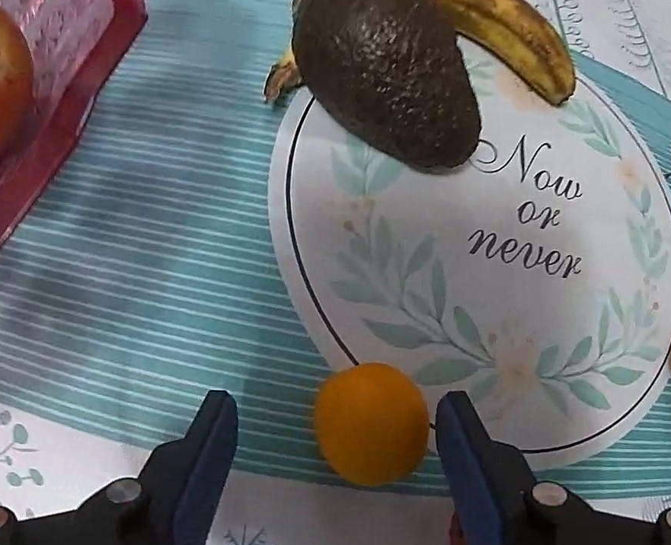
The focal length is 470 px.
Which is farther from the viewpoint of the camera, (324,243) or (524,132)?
(524,132)

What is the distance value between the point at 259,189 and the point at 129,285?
0.184 ft

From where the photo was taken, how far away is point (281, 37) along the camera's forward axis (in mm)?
187

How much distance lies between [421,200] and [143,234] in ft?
0.331

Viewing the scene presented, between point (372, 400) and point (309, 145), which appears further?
point (309, 145)

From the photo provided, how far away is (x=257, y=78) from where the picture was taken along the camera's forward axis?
178 millimetres

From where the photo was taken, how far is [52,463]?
0.403 ft

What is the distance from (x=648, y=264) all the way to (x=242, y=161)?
0.606 feet

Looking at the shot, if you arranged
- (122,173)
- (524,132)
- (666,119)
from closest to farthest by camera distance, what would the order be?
(122,173)
(524,132)
(666,119)

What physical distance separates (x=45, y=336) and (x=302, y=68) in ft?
0.416

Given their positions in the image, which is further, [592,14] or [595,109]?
[592,14]

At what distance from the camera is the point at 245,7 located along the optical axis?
19.1 cm

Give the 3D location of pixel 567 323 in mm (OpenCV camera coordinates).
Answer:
(91, 19, 167)

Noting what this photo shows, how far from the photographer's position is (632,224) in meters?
0.189

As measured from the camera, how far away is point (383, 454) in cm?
11.8

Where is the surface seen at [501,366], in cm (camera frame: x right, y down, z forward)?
(5.9, 3.3, 15.7)

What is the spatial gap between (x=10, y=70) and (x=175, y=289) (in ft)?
0.303

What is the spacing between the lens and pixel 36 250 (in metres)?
0.143

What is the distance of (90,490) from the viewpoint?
4.84 inches

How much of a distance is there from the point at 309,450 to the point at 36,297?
0.106 meters

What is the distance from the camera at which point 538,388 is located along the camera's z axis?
0.157m

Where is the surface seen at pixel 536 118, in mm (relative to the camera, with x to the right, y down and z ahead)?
(94, -73, 197)

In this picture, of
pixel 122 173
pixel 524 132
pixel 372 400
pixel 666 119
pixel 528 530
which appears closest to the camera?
pixel 528 530
